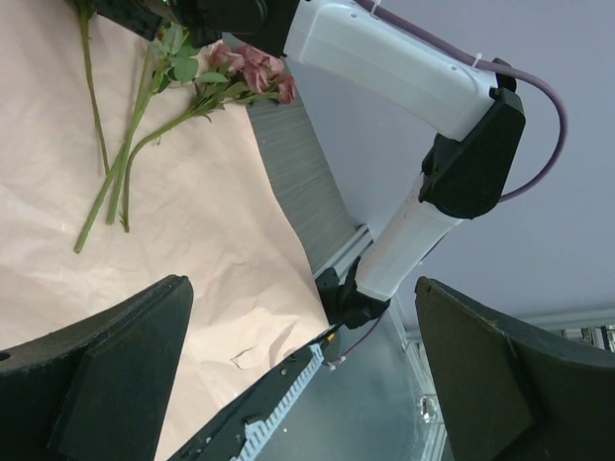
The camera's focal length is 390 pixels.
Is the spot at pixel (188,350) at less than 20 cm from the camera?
nope
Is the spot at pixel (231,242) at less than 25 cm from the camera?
nope
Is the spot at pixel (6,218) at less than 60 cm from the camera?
yep
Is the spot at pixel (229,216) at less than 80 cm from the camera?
yep
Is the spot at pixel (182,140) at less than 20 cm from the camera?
nope
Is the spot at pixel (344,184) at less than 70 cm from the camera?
nope
